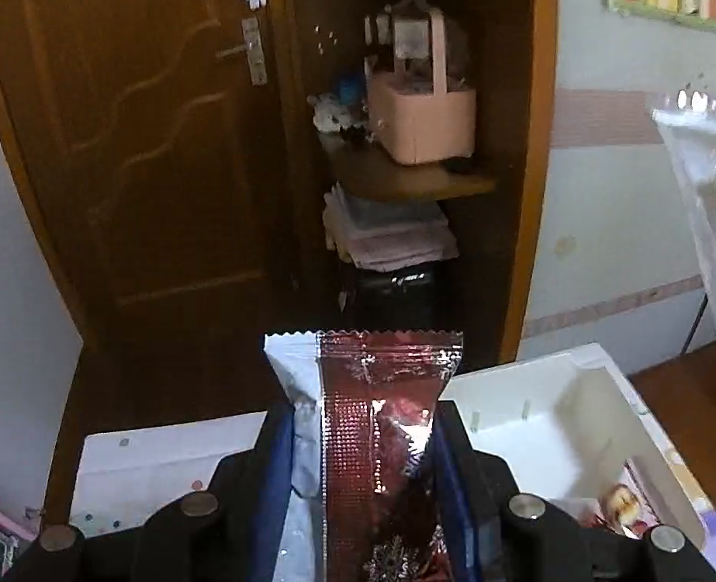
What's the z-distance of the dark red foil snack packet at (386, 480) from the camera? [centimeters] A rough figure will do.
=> I'd say 11 cm.
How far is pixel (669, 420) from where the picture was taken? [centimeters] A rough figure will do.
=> Estimated at 120 cm.
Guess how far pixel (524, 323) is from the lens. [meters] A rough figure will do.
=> Around 1.06 m.
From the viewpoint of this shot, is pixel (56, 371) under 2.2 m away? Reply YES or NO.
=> YES
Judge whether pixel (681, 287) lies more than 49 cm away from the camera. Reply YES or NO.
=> YES
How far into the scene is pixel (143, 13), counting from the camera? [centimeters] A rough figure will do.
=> Somewhere near 102 cm.
